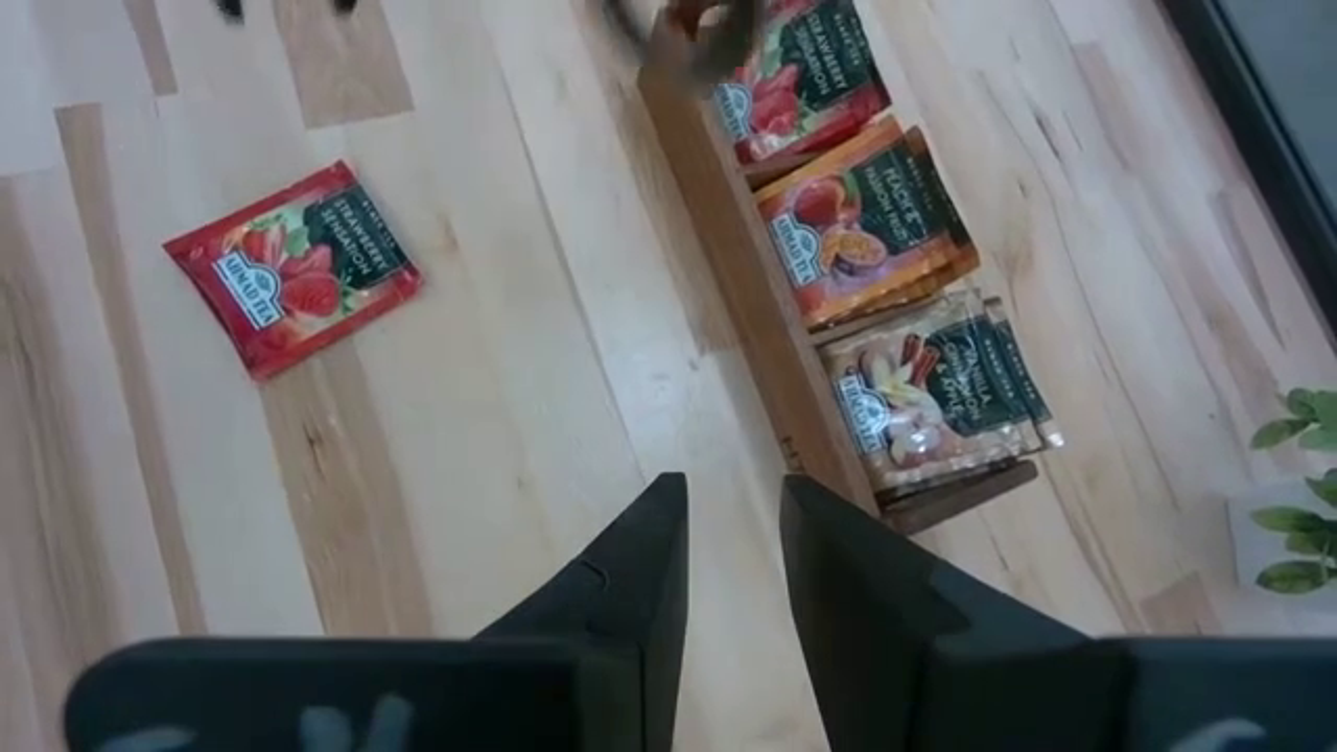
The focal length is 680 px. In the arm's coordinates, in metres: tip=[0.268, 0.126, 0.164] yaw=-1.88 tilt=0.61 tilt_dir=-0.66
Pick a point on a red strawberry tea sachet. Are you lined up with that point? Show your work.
Red strawberry tea sachet: pixel (299, 270)
Where the gripper would land if lowered straight down: (592, 513)
Offset right in the picture ≈ -0.122 m
Offset up in the picture ≈ 0.093 m
Picture right, in the arm's axes = (cos(yaw), sin(yaw)) = (cos(-1.88), sin(-1.88)) = (-0.304, -0.953)
Picture up, in the arm's axes = (-sin(yaw), cos(yaw)) = (0.953, -0.304)
Move = offset right × picture right + offset up × picture up = -0.122 × (-0.304, -0.953) + 0.093 × (0.953, -0.304) = (0.126, 0.088) m
Goal = tip + move = (0.268, 0.126) + (0.126, 0.088) = (0.394, 0.214) m
Distance to move = √(0.126² + 0.088²) = 0.154 m
Lined up (within 0.02 m)? 0.154 ≥ 0.02, so no
